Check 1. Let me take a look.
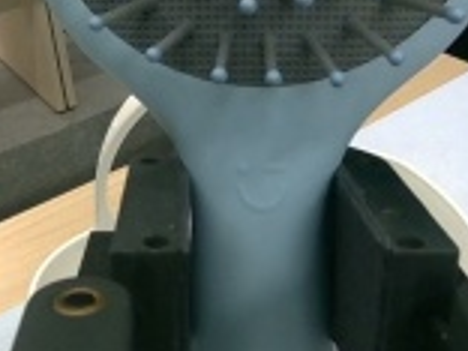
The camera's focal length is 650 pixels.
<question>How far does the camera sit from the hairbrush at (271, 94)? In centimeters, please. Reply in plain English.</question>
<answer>That's 8.9 centimeters.</answer>
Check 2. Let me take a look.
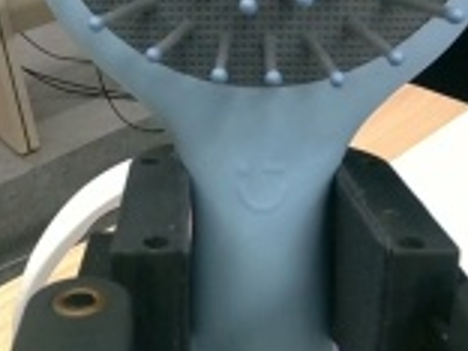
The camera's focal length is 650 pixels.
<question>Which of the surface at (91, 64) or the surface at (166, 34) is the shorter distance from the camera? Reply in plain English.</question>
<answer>It's the surface at (166, 34).</answer>
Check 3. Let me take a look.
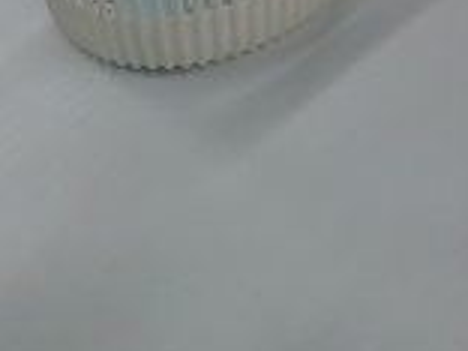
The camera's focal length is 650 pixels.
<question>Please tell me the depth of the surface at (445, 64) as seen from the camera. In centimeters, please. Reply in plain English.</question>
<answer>Roughly 28.1 centimeters.</answer>
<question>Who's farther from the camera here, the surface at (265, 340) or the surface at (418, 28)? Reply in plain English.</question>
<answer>I think the surface at (418, 28).</answer>
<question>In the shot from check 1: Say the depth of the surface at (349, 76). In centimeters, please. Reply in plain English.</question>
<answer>8.9 centimeters, roughly.</answer>
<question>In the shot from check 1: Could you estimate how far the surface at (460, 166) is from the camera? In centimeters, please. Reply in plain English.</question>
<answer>Looks like 44.2 centimeters.</answer>
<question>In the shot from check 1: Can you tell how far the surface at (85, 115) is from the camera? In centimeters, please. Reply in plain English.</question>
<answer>Around 186.3 centimeters.</answer>
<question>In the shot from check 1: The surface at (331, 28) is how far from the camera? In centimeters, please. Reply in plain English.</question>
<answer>8.7 centimeters or so.</answer>
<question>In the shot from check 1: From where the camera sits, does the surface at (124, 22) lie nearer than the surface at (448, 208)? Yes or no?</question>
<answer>Yes.</answer>
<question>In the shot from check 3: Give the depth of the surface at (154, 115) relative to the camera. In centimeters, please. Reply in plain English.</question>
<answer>I'd estimate 26.7 centimeters.</answer>
